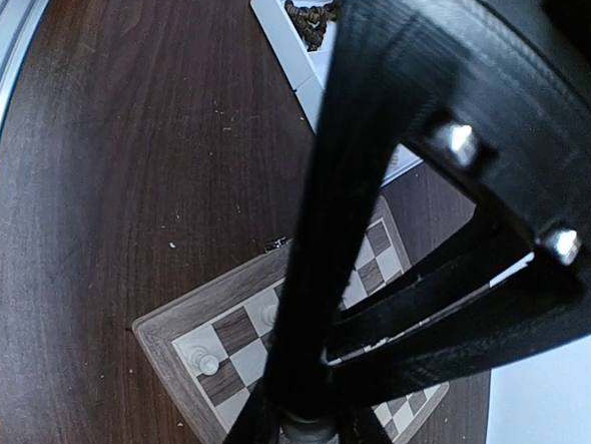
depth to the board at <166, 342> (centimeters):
22.3
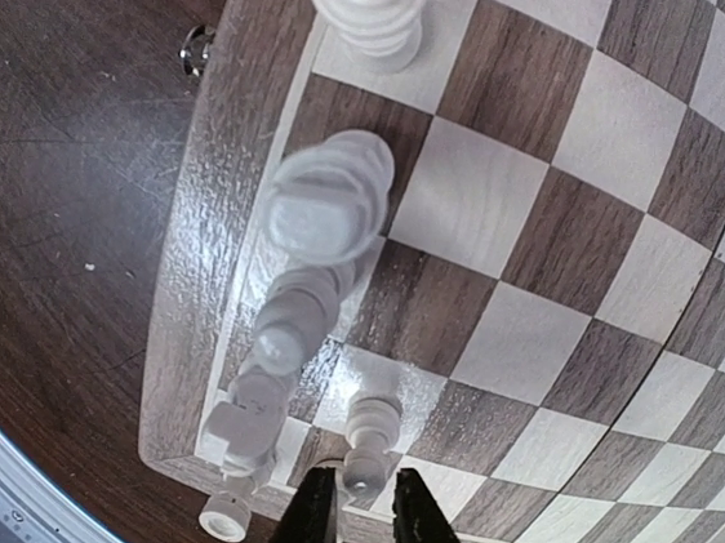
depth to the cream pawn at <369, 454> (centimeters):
9.8
